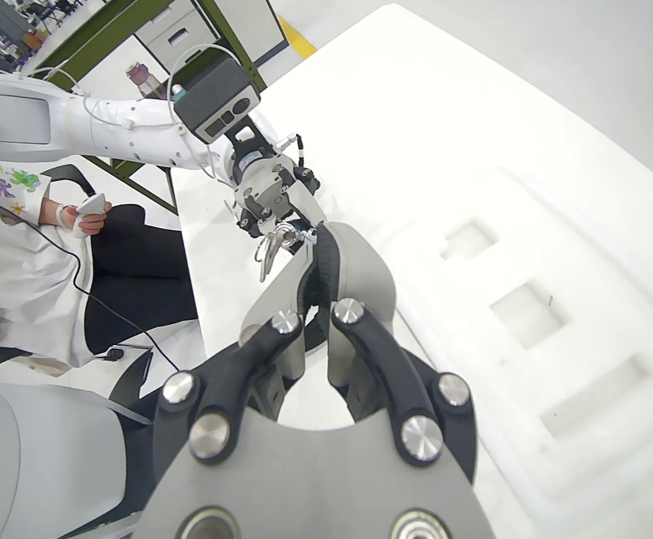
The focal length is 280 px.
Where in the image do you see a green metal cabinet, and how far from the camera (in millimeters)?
(136, 13), 656 millimeters

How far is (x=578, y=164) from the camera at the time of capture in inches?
11.67

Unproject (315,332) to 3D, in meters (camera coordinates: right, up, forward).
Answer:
(-0.016, -0.078, 0.358)

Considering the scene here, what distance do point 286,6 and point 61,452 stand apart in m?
2.737

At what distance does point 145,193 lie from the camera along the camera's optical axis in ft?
3.605

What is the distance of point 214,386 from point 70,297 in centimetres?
79.7

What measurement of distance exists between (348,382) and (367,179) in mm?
358

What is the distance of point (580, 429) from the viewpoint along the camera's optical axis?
219 millimetres

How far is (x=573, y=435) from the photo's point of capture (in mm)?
220

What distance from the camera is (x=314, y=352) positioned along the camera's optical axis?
14.31 inches

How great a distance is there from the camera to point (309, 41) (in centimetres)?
161.3

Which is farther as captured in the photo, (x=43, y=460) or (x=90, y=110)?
(x=90, y=110)

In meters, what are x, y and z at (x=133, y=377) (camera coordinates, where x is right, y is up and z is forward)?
(-0.540, -0.301, 0.782)

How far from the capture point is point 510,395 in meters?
0.244

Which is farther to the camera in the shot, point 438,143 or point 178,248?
point 178,248

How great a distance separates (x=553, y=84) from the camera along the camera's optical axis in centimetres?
95.4

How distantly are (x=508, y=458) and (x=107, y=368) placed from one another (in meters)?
1.550

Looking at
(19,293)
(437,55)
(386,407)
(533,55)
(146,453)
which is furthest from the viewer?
(533,55)

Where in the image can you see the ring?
(284, 234)
